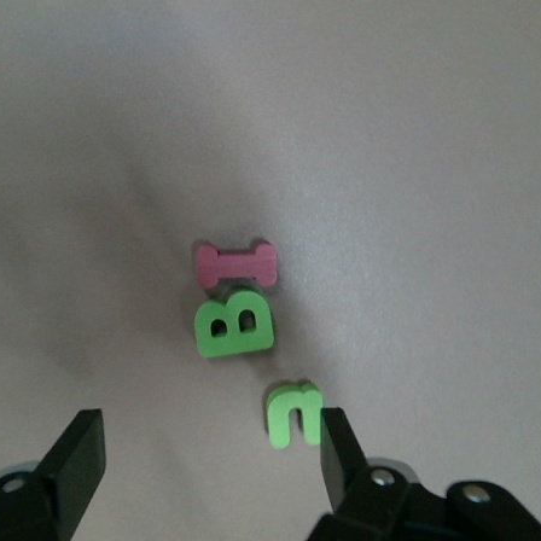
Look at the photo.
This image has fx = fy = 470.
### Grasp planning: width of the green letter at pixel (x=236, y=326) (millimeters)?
31

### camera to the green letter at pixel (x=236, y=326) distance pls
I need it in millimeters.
187

